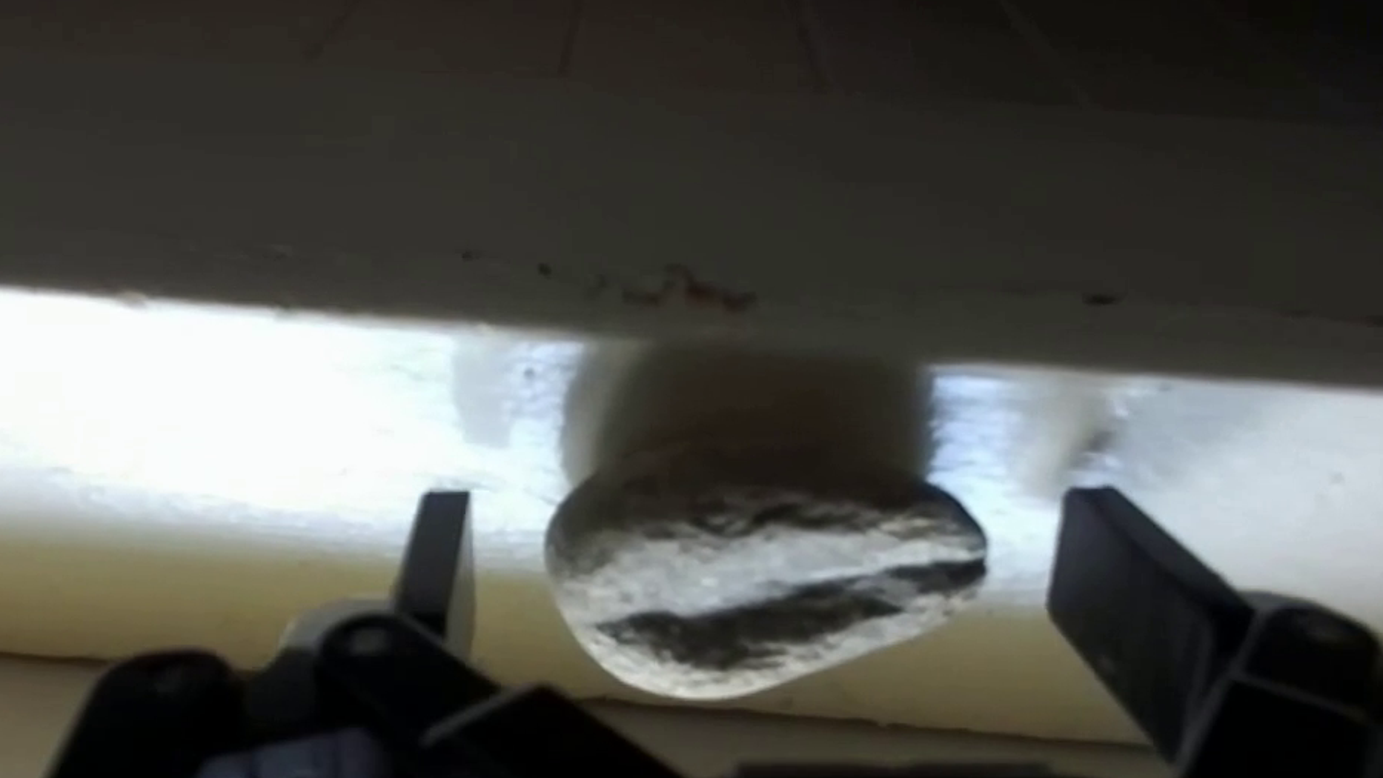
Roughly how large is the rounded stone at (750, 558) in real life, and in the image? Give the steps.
Real size: about 5.6 cm
Opposite edges: (559, 607), (961, 506)
Size in pixels = sqrt((961 - 559)^2 + (607 - 506)^2) = 414 px
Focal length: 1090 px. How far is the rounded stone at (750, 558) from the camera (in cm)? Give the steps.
Distance = focal length * real size / size in pixels = 1090 * 5.6 / 414 = 14.7 cm
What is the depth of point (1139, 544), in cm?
13.8
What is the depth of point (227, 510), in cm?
17.9
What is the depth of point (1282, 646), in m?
0.113
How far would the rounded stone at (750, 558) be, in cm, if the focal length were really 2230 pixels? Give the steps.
Distance = focal length * real size / size in pixels = 2230 * 5.6 / 414 = 30.2 cm
